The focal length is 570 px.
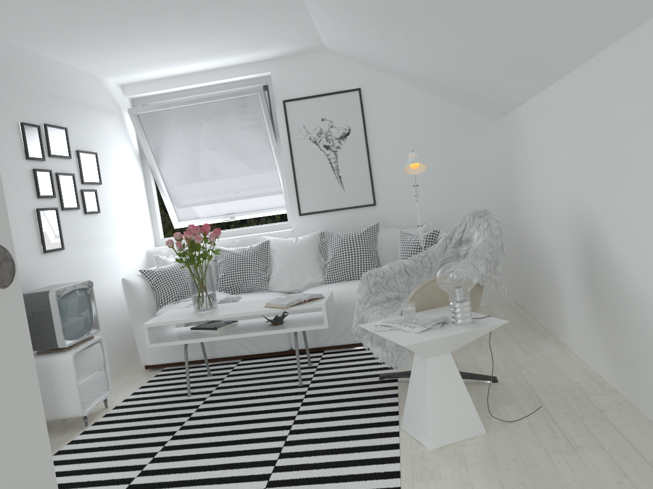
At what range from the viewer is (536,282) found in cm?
428

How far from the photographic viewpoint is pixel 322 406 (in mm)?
3181

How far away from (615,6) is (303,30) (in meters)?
2.82

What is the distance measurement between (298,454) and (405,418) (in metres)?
0.53

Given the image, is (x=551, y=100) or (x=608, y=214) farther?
(x=551, y=100)

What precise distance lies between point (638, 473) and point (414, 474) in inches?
32.2

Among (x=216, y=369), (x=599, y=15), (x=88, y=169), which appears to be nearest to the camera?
(x=599, y=15)

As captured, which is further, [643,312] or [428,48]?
[428,48]

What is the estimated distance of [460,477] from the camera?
2.21 metres

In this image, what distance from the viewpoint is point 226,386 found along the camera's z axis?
149 inches

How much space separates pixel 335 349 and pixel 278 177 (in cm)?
204

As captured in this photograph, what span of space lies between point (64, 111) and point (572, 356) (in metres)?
3.99

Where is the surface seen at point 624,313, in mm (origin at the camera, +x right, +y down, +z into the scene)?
(1378, 320, 2615)

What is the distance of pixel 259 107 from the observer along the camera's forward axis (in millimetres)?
5220

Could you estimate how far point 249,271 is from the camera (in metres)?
4.82

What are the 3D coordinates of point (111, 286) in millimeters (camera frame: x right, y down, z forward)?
(-1780, 345, 4677)

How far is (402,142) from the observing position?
202 inches

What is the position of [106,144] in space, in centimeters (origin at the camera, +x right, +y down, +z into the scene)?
(-191, -87, 491)

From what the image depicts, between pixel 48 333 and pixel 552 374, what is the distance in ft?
9.53

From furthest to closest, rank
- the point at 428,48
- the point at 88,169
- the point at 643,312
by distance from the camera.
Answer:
the point at 88,169, the point at 428,48, the point at 643,312

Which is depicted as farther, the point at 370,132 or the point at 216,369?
the point at 370,132

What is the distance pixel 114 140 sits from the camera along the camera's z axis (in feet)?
16.6

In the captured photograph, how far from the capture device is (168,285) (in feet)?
15.4
